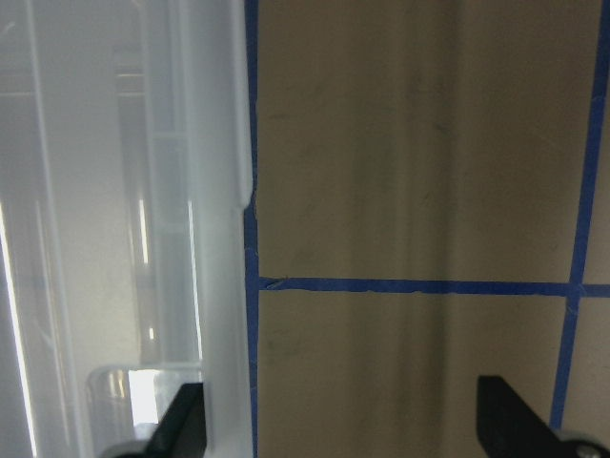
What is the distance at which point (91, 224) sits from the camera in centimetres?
31.9

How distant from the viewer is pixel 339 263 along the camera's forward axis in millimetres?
325

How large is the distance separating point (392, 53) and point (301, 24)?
0.209ft

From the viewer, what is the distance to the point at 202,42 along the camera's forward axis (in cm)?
29.5

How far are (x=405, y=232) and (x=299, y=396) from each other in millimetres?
151

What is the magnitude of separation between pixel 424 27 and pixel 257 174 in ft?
0.489

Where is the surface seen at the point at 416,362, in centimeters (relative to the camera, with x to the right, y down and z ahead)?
(8.3, 10.1, 33.7)

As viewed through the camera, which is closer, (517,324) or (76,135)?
(76,135)

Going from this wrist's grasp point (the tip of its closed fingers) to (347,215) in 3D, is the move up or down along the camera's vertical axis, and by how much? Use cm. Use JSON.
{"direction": "up", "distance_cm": 6.8}

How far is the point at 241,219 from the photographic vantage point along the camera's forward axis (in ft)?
1.025

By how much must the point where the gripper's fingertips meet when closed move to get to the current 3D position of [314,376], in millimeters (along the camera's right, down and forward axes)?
(-6, 56, 181)

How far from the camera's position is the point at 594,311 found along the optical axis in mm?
328

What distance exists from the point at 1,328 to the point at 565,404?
43.6 cm

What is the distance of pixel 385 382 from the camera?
0.341 m

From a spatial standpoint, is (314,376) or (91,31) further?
(314,376)

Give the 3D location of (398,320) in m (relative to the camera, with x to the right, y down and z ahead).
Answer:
(0.069, 0.068, 0.332)

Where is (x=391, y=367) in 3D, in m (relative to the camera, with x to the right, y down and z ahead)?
(0.064, 0.106, 0.339)

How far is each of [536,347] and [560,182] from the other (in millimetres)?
124

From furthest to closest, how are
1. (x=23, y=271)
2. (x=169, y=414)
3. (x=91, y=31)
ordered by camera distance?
1. (x=23, y=271)
2. (x=91, y=31)
3. (x=169, y=414)

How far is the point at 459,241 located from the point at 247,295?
0.160 metres

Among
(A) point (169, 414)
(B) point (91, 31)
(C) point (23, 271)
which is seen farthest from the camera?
(C) point (23, 271)

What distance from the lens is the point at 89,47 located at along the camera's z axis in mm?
297

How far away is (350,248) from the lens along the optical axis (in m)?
0.322

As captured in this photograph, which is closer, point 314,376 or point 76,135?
point 76,135

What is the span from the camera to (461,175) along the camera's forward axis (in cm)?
31.2

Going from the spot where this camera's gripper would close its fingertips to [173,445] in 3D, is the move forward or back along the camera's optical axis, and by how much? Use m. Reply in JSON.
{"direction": "back", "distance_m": 0.050}

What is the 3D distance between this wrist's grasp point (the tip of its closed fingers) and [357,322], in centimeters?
17.5
